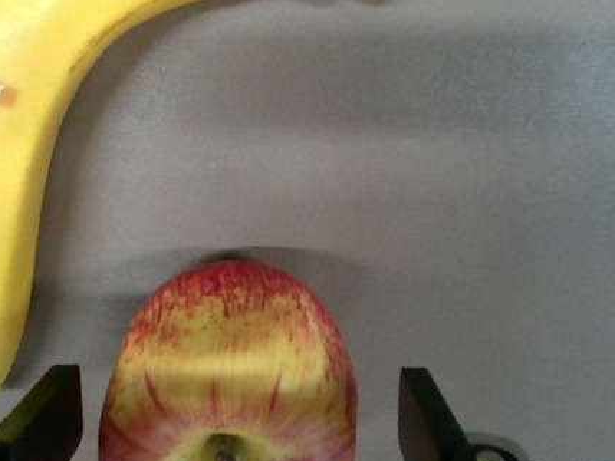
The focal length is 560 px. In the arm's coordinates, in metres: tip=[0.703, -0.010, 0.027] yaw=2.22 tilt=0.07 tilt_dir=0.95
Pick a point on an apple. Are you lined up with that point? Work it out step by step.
Apple: at (227, 399)
Where the gripper would land: (239, 398)
Gap right in the image ~ -0.001 m
Gap up in the image ~ 0.021 m
Image right, in the arm's axes = (cos(yaw), sin(yaw)) = (cos(2.22), sin(2.22)) = (-0.605, 0.797)
Image up, in the arm's axes = (-sin(yaw), cos(yaw)) = (-0.797, -0.605)
Move = gap right * image right + gap up * image up = -0.001 * (-0.605, 0.797) + 0.021 * (-0.797, -0.605) = (-0.016, -0.014) m
Target = tip + move = (0.703, -0.010) + (-0.016, -0.014) = (0.687, -0.024) m
Length of the move = sqrt((-0.016)**2 + (-0.014)**2) = 0.021 m
Lined up (within 0.02 m)? 0.021 >= 0.02, so no
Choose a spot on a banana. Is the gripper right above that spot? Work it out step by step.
Banana: at (55, 82)
Where the gripper would land: (239, 398)
Gap right in the image ~ -0.045 m
Gap up in the image ~ 0.093 m
Image right, in the arm's axes = (cos(yaw), sin(yaw)) = (cos(2.22), sin(2.22)) = (-0.605, 0.797)
Image up, in the arm's axes = (-sin(yaw), cos(yaw)) = (-0.797, -0.605)
Move = gap right * image right + gap up * image up = -0.045 * (-0.605, 0.797) + 0.093 * (-0.797, -0.605) = (-0.047, -0.092) m
Target = tip + move = (0.703, -0.010) + (-0.047, -0.092) = (0.656, -0.102) m
Length of the move = sqrt((-0.047)**2 + (-0.092)**2) = 0.103 m
Lined up (within 0.02 m)? 0.103 >= 0.02, so no
